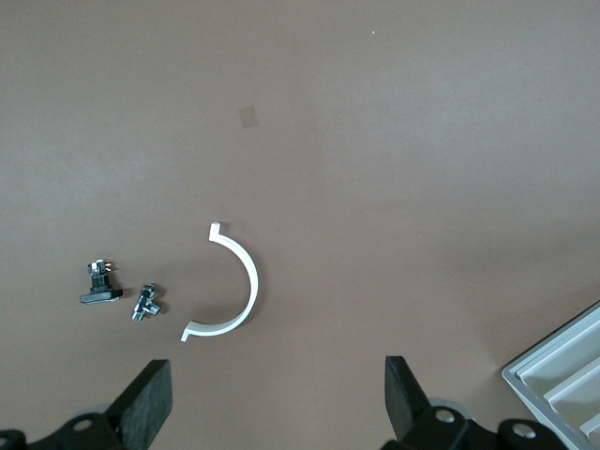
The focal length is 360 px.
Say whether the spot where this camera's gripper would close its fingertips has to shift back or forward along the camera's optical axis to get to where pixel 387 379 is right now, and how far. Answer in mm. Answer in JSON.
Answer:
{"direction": "back", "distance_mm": 21}

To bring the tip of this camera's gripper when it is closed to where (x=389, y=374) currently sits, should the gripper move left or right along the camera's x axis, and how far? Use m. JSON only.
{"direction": "right", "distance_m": 0.044}

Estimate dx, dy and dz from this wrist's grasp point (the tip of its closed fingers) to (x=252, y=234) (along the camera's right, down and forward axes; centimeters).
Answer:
(-6.8, -5.3, 40.1)

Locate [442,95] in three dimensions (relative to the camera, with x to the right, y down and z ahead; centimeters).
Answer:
(20.2, -19.4, 52.4)

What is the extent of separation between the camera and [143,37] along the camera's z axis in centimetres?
52.9

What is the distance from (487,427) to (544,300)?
230 mm

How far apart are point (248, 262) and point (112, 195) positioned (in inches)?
9.38

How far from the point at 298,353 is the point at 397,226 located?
0.26m

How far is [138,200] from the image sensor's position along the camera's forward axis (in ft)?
1.85

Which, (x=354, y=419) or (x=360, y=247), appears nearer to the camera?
(x=360, y=247)

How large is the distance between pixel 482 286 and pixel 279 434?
0.41 metres

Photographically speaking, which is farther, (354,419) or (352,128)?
(354,419)

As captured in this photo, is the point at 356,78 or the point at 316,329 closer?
the point at 356,78

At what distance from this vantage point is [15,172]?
1.853ft

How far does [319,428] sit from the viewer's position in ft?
2.00

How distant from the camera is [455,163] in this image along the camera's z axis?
1.760 ft

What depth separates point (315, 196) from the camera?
55.2cm

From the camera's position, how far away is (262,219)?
561 mm

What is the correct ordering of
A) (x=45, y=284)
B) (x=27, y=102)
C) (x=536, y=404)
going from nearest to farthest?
(x=536, y=404), (x=27, y=102), (x=45, y=284)

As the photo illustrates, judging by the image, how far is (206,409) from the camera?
2.007ft

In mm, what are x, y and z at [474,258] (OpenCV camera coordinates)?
(264, 45, 555)

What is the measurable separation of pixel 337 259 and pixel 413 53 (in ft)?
1.05

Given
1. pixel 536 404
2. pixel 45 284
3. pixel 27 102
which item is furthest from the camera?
pixel 45 284

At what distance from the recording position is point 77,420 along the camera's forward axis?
10.4 cm

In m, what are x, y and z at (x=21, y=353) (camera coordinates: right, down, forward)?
(-0.477, 0.211, 0.609)

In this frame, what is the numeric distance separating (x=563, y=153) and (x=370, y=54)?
31.7 cm

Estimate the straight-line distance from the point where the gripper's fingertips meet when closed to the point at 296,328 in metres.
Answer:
0.43
